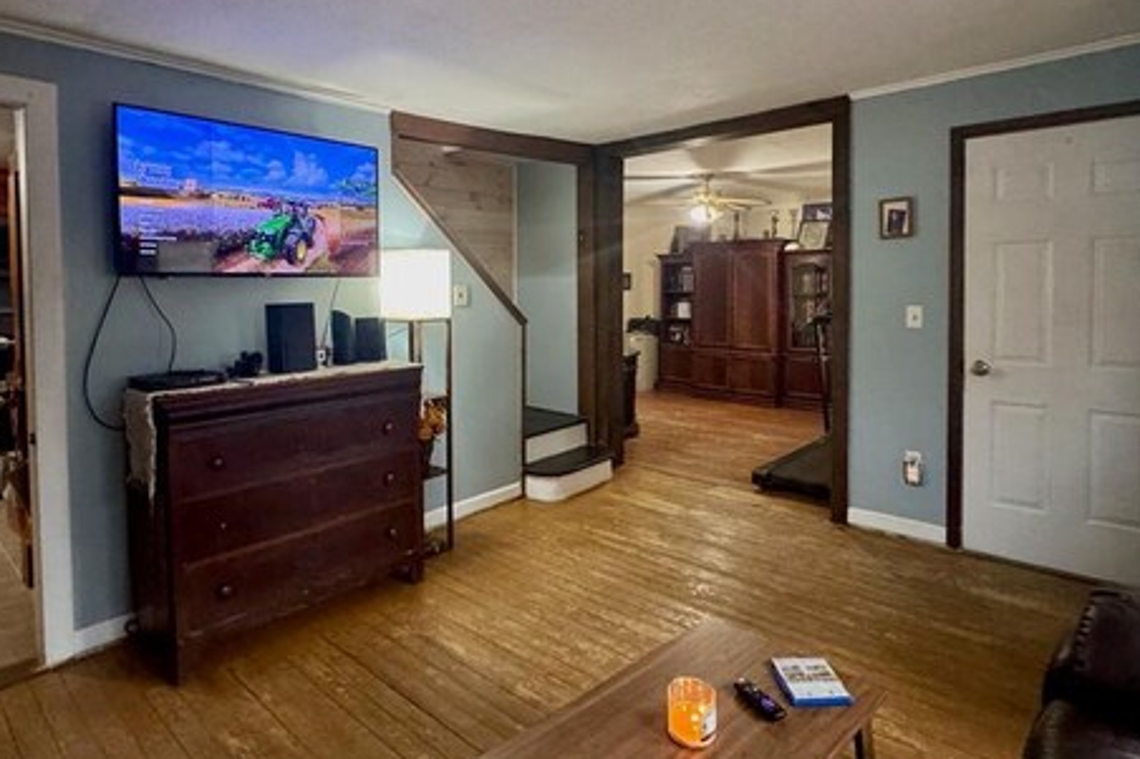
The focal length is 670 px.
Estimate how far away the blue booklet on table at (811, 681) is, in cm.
149.9
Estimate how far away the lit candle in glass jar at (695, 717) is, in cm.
133.4
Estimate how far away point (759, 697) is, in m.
1.428
